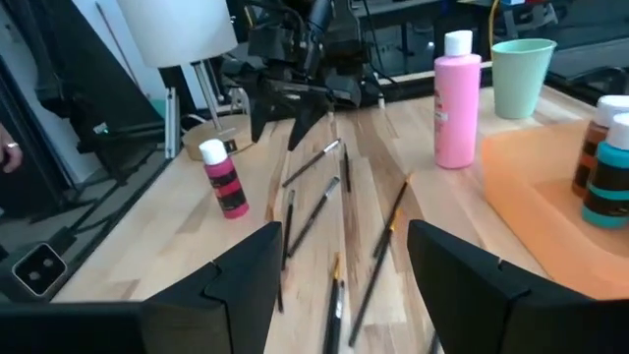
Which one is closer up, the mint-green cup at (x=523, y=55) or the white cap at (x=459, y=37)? The white cap, by the look of it.
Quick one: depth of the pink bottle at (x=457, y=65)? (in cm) Somewhere near 34.9 cm.
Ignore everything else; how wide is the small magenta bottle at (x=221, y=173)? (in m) 0.031 m, roughly.
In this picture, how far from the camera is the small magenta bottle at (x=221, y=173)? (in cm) 37.4 cm from the camera.
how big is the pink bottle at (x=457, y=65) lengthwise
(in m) close to 0.164 m
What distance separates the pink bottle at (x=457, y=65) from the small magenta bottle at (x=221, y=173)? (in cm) Just about 29.4 cm.
